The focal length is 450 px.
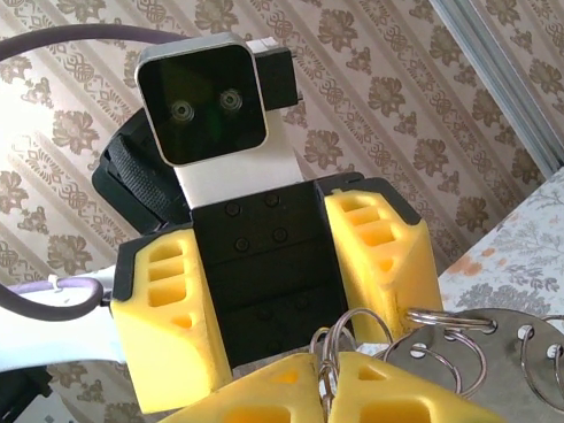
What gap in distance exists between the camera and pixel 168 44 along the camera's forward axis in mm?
168

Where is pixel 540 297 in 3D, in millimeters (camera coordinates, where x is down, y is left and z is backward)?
(111, -333, -552)

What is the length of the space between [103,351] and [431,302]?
0.260m

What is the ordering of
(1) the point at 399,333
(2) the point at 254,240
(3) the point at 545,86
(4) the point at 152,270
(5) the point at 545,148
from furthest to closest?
(5) the point at 545,148 → (3) the point at 545,86 → (2) the point at 254,240 → (4) the point at 152,270 → (1) the point at 399,333

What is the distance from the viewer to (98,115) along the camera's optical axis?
2.335 ft

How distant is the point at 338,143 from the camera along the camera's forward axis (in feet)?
2.494

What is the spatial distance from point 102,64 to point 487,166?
67.2cm

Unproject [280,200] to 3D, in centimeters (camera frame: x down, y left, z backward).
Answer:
(-0.4, 0.0, -18.3)

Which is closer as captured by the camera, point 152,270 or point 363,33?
point 152,270

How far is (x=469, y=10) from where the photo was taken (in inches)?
28.04

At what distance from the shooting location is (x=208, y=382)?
0.360ft

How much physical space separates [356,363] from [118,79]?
2.344 ft

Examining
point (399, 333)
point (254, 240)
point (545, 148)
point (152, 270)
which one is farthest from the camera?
point (545, 148)

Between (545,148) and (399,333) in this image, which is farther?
(545,148)

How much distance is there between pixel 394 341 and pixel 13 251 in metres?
0.765

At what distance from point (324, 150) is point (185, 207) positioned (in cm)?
53.5

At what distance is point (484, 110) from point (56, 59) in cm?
70.6

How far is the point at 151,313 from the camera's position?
0.123 meters

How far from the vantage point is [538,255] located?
614mm

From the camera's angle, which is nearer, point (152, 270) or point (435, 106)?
point (152, 270)

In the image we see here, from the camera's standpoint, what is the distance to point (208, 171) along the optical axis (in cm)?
18.4

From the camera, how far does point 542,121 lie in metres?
0.757

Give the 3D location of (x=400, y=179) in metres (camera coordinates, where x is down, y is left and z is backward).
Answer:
(-0.056, -0.211, -0.783)
